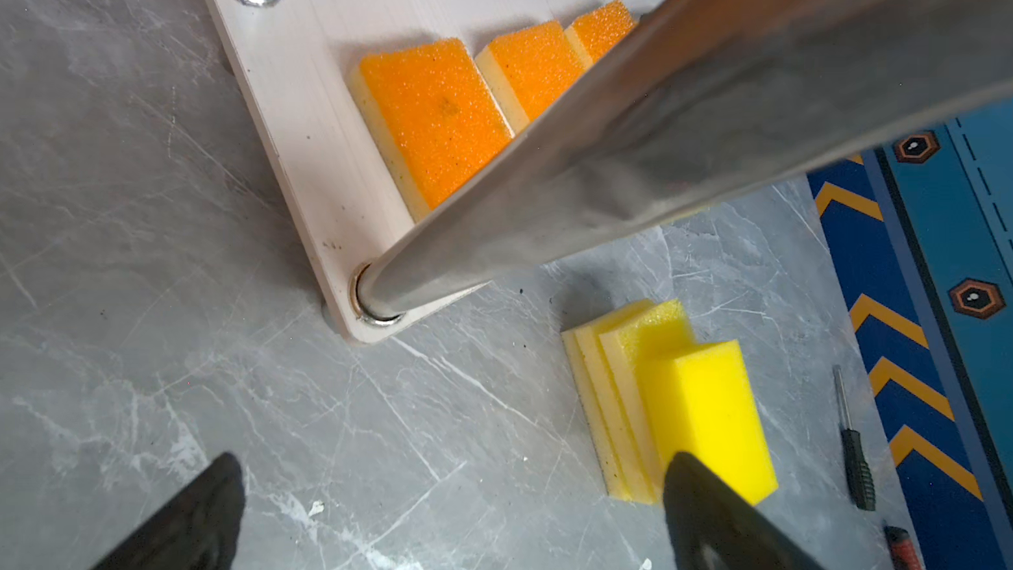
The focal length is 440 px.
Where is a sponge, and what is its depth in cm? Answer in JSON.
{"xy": [694, 388], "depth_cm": 26.1}
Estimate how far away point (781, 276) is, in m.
0.54
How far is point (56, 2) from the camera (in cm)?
23.2
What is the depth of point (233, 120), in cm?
26.2
